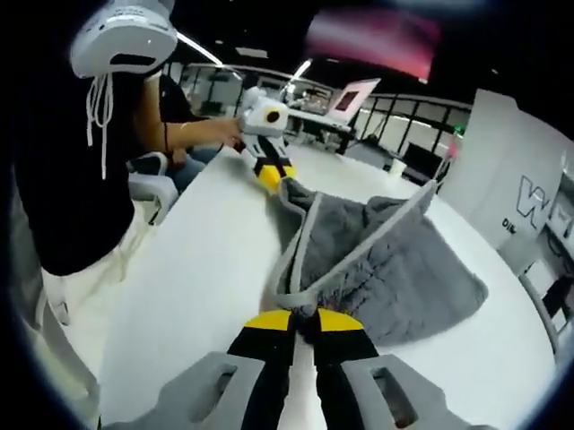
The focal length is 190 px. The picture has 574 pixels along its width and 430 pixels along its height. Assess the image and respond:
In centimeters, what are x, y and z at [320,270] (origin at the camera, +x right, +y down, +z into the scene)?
(2.0, 4.1, 16.4)

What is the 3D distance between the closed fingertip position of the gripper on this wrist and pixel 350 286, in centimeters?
3.8

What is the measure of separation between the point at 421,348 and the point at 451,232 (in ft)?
1.629

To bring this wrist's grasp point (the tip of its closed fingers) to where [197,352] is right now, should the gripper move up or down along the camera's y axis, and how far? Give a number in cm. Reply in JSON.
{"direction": "down", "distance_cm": 2.7}

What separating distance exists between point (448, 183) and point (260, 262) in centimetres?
293.9

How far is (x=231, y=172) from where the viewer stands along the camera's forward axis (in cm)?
32.6

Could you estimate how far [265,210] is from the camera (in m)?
0.248

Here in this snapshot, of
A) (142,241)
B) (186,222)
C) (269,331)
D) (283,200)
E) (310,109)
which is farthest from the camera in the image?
(310,109)

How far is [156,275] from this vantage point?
0.121 metres

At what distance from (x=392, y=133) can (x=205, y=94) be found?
5336 millimetres

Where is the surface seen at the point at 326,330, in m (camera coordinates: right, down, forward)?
(0.014, 0.051, 0.080)

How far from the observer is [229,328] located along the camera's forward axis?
11.1 cm

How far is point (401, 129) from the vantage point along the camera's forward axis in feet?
12.423

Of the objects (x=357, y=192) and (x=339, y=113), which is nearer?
(x=357, y=192)

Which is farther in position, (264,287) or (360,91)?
(360,91)

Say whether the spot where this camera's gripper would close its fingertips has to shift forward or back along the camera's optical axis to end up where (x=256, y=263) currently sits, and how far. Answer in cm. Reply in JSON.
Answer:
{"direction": "forward", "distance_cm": 4.2}

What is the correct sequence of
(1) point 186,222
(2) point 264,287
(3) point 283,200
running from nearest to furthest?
(2) point 264,287, (1) point 186,222, (3) point 283,200

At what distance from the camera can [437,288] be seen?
191 mm

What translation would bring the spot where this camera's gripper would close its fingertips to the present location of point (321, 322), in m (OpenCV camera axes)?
(0.001, -0.005, -0.040)

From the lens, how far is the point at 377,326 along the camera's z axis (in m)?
0.132

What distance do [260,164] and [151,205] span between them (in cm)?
31.2

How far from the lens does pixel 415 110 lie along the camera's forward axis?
3.267 m

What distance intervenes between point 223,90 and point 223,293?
19.779 feet

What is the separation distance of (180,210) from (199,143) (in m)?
0.235

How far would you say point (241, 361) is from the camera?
0.054 meters

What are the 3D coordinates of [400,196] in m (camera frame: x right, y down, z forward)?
(0.331, -0.087, 0.547)

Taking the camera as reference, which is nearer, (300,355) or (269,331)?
(269,331)
